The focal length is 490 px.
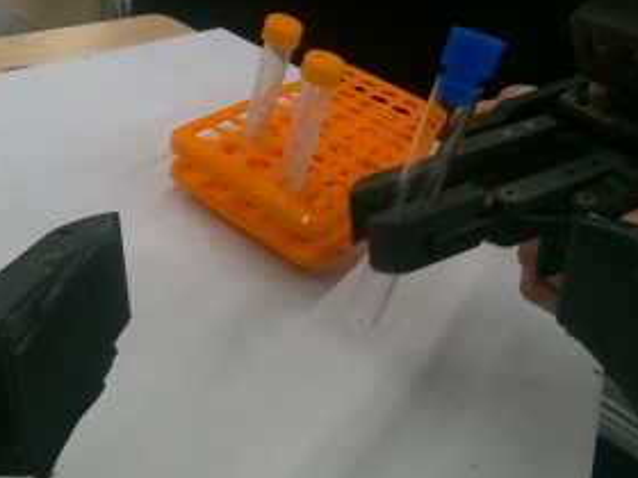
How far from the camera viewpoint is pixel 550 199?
16.1 cm

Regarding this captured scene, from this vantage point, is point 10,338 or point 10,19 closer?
point 10,338

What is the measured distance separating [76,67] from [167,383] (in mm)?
330

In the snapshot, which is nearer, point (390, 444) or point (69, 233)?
point (69, 233)

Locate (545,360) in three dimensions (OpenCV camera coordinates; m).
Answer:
(0.141, 0.076, 0.318)

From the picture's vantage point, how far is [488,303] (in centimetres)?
34.3

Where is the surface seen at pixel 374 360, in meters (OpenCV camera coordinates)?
(0.031, 0.068, 0.279)

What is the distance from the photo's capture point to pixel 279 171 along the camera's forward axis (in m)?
0.289

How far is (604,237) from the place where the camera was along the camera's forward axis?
8.7cm

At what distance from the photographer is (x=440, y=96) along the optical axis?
151 mm

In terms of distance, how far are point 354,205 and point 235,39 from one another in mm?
466

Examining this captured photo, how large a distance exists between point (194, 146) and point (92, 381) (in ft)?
0.775

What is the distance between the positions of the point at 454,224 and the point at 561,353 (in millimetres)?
214

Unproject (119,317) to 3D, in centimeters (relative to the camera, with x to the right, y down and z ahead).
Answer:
(-3.8, 1.5, 9.3)

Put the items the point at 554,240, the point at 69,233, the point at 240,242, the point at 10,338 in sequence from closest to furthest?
the point at 10,338
the point at 69,233
the point at 554,240
the point at 240,242

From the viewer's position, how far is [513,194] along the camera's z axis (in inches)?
6.40

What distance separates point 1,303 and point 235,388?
0.186 m

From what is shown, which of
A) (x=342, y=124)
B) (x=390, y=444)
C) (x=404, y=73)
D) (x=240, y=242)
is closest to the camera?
(x=390, y=444)

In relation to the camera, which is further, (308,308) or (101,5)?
(101,5)

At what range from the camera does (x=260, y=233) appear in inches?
12.00

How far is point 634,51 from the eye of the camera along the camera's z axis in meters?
0.162

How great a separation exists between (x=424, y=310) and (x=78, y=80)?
1.124ft

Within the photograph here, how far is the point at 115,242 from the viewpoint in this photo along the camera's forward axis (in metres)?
0.089
